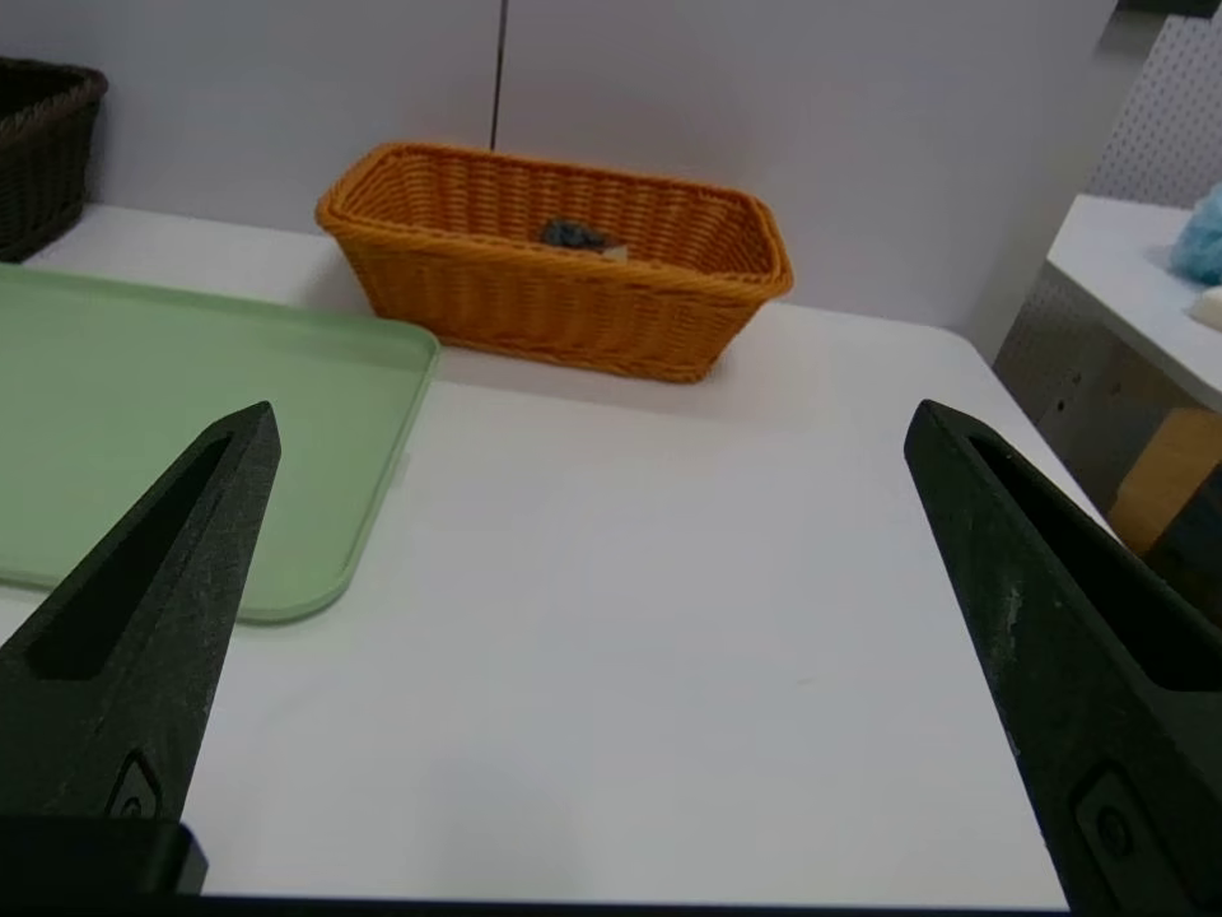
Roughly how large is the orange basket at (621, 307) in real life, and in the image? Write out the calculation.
Actual size ≈ 26.3 cm
Opposite edges: (325, 228), (776, 295)
Size in pixels = √((776 - 325)² + (295 - 228)²) = 456 px
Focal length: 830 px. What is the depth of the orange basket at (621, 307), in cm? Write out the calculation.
Distance = focal length × actual size / size in pixels = 830 × 26.3 / 456 = 47.9 cm
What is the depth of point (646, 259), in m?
0.633
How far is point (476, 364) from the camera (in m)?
0.535
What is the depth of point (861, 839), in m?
0.289
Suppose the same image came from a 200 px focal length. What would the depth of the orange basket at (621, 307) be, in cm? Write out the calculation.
Distance = focal length × actual size / size in pixels = 200 × 26.3 / 456 = 11.5 cm
